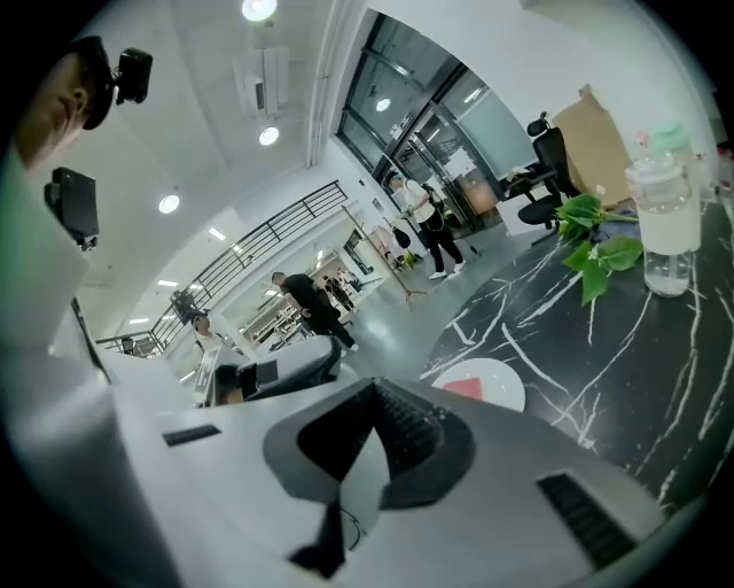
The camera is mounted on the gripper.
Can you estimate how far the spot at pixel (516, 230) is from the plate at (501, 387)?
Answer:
2.80 meters
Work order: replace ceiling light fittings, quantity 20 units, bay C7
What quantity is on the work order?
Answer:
20 units.
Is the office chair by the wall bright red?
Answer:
No, it's black.
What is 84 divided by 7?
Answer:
84 divided by 7 is 12.
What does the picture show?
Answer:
A fisheye view from a gripper shows a dark marbled table with a plate, green leaves and a clear bottle, in a bright indoor space with people in the background.
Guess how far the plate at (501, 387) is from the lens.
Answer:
0.18 meters
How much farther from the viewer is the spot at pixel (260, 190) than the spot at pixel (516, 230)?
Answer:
2.45 meters
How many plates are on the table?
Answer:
One plate.
